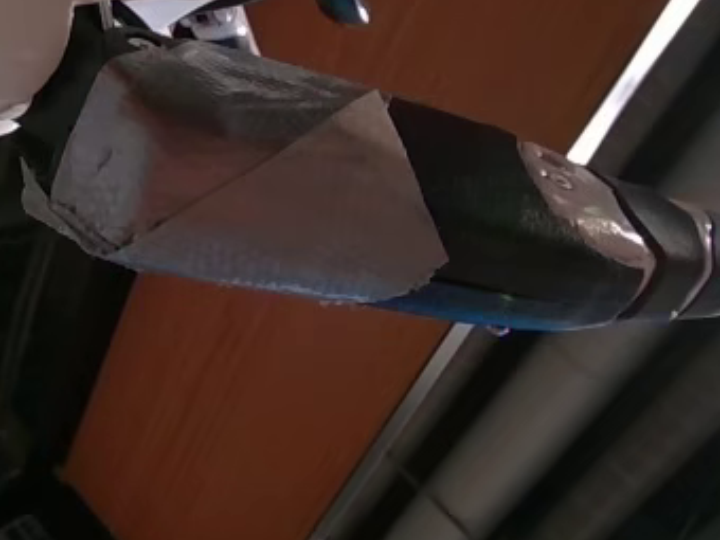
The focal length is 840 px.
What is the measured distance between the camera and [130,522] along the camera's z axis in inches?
32.18

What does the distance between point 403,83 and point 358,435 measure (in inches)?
9.88

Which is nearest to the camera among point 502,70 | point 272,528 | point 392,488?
point 502,70

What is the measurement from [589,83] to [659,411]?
2.722 m

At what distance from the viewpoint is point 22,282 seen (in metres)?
3.597

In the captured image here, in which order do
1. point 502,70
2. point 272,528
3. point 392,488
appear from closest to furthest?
point 502,70
point 272,528
point 392,488

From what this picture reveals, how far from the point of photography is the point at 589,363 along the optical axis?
308.9 cm

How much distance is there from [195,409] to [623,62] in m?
0.451

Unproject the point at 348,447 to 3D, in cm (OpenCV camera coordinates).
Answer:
(-1.0, 12.7, 61.9)

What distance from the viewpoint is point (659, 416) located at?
2.971 meters

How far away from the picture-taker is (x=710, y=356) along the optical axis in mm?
2822

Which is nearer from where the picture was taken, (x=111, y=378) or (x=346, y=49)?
(x=346, y=49)

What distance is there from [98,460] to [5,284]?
316.7 centimetres

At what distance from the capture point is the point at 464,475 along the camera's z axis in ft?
11.561

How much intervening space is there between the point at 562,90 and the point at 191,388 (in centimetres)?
40.9

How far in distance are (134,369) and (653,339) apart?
2471 millimetres

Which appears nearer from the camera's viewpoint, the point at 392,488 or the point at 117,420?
the point at 117,420

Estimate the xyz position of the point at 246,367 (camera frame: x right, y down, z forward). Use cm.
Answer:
(-9.1, 7.7, 66.7)

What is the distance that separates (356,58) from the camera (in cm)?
53.6

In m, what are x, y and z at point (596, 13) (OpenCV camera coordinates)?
(0.122, -0.134, 0.444)

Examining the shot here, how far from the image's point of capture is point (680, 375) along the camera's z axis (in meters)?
2.895

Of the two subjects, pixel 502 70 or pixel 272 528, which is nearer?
pixel 502 70

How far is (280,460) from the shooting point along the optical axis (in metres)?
0.667
